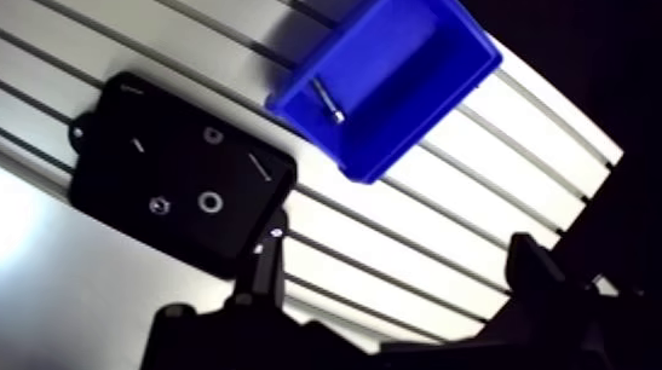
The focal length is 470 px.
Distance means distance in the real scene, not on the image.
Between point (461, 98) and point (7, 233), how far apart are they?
1.636ft

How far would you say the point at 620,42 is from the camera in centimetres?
128.1

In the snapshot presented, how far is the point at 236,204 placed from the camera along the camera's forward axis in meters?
0.449

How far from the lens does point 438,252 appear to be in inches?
19.64

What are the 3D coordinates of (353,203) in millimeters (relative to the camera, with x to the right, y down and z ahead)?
(23, 19, 466)

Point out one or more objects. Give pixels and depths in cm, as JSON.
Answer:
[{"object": "black tray", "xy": [120, 179], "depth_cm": 42.1}, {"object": "washer", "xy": [212, 201], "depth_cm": 44.6}, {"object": "blue bin", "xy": [441, 92], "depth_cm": 37.1}, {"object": "bolt", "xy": [329, 99], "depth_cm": 41.1}, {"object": "nut", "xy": [161, 206], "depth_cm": 43.8}]

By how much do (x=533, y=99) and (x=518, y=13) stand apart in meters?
0.969

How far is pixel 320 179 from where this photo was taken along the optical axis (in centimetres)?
45.2

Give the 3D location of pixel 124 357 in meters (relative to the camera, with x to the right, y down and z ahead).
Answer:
(-0.265, 0.222, 0.525)

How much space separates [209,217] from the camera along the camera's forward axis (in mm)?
452

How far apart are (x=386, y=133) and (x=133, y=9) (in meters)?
0.251

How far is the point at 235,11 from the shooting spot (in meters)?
0.376

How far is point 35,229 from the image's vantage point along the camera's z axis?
440 millimetres

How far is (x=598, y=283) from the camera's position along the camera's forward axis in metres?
1.797

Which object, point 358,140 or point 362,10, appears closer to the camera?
point 362,10

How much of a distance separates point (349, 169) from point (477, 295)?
253mm

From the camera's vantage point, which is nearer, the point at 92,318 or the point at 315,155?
the point at 315,155

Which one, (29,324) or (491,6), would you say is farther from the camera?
(491,6)
